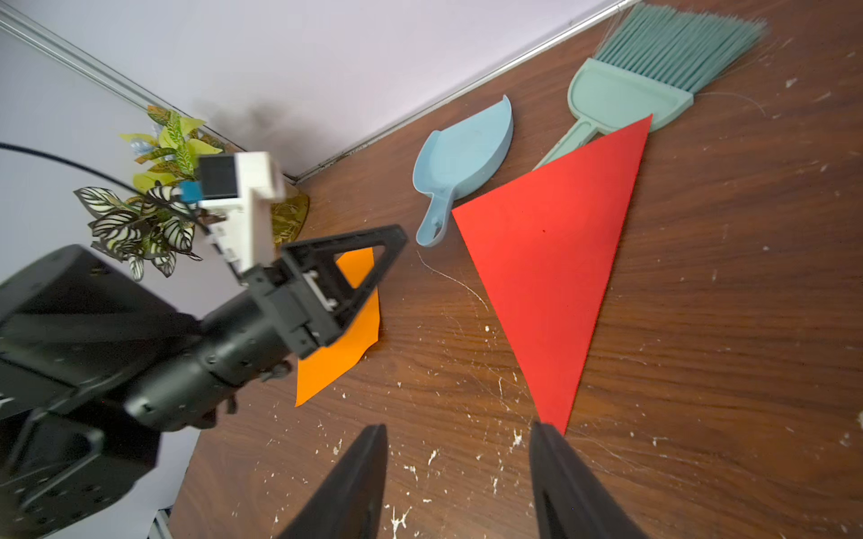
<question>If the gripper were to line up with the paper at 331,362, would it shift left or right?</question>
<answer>Left.</answer>
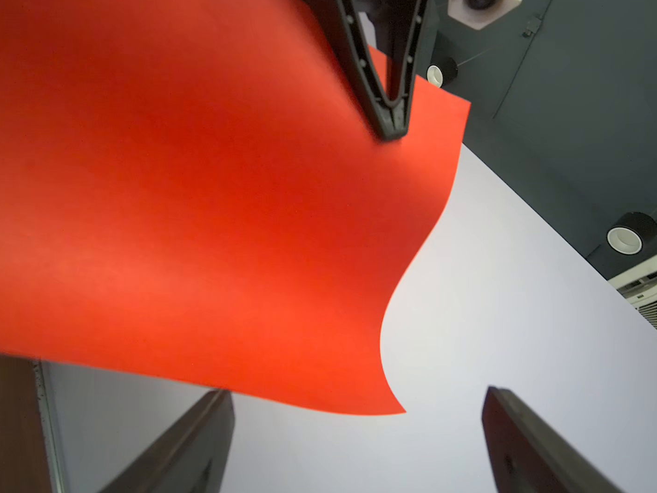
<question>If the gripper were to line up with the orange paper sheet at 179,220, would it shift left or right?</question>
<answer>Left.</answer>
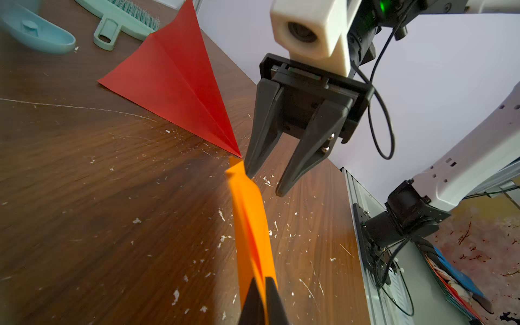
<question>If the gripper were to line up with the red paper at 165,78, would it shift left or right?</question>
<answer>Left.</answer>
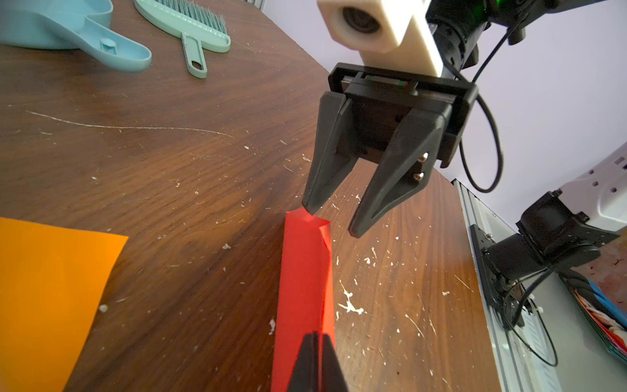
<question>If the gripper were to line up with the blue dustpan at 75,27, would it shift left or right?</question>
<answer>Left.</answer>
